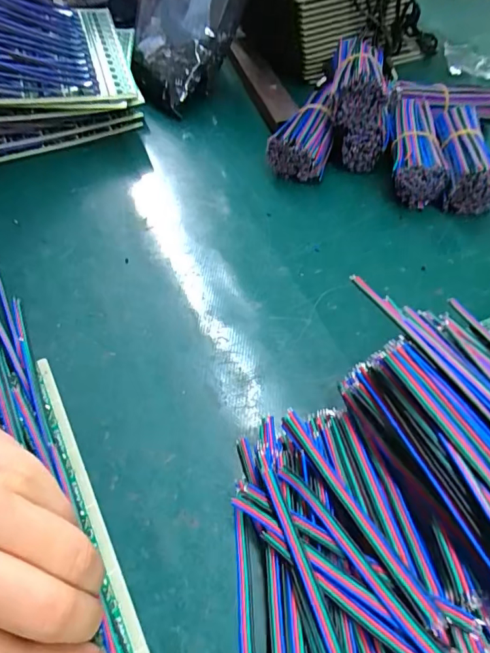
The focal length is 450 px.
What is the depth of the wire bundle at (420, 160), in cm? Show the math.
Edge pixels: (420, 100), (420, 209)
Actual span ≈ 9.1 cm
Apparent span = 209 - 100 = 109 px
Depth = focal length · actual span / apparent span = 450 · 9.1 / 109 = 37.6 cm
